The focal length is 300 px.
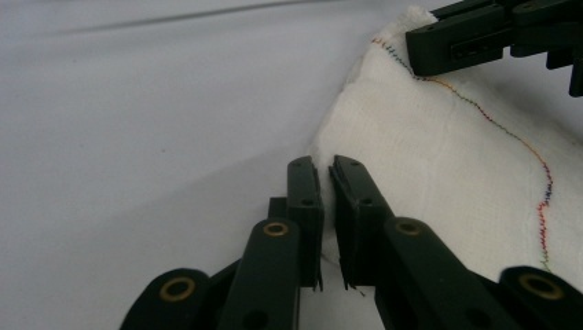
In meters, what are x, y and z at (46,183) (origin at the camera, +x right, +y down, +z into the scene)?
(-0.078, 0.006, 0.095)

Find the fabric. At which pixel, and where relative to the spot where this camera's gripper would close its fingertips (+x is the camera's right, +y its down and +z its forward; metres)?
(425, 179), offset (0.045, -0.001, 0.009)

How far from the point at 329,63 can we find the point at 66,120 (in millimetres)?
120

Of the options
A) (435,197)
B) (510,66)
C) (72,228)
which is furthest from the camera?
(510,66)

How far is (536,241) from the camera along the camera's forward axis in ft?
0.42

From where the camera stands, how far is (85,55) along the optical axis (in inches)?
4.71

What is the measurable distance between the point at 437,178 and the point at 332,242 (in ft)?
0.20

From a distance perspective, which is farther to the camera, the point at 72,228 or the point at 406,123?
the point at 406,123

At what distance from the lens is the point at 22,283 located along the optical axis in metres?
0.08

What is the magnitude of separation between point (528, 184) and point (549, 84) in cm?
11.0

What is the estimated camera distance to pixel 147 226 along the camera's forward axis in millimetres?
98

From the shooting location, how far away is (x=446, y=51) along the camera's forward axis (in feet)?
0.42

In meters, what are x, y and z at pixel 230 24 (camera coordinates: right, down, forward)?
(-0.031, -0.072, 0.152)

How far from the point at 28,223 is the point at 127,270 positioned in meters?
0.03

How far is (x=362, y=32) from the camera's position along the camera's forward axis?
180 millimetres

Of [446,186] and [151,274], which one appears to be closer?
[151,274]

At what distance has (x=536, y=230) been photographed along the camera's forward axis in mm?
132

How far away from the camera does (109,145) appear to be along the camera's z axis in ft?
0.35
